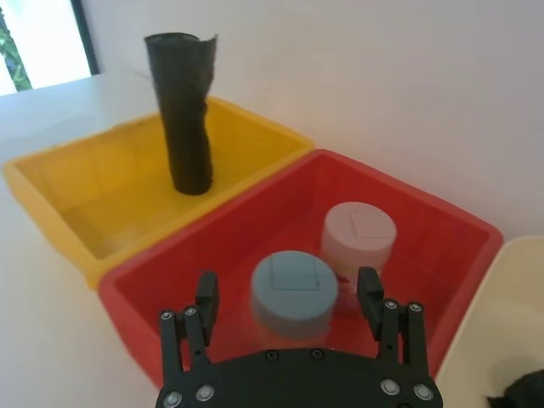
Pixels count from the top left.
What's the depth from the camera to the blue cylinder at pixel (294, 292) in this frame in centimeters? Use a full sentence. Measured from the camera, the blue cylinder at pixel (294, 292) is 18.7 cm away.
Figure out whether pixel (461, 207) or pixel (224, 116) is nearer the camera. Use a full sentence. Of pixel (224, 116) and pixel (461, 207), the lower depth value goes to pixel (461, 207).
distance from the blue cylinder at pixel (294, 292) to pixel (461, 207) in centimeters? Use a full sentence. The blue cylinder at pixel (294, 292) and pixel (461, 207) sit about 25.2 cm from each other.
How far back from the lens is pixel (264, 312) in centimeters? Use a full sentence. Relative to the camera, pixel (264, 312) sits at a depth of 18.3 cm.
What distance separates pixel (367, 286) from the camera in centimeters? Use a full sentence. From the lens, pixel (367, 286) is about 15.7 cm away.
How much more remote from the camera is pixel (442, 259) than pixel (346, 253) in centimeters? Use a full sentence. The camera's distance to pixel (442, 259) is greater than its distance to pixel (346, 253) by 7.6 cm.
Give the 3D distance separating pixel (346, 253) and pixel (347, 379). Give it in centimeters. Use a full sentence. Pixel (346, 253) and pixel (347, 379) sit about 12.7 cm from each other.
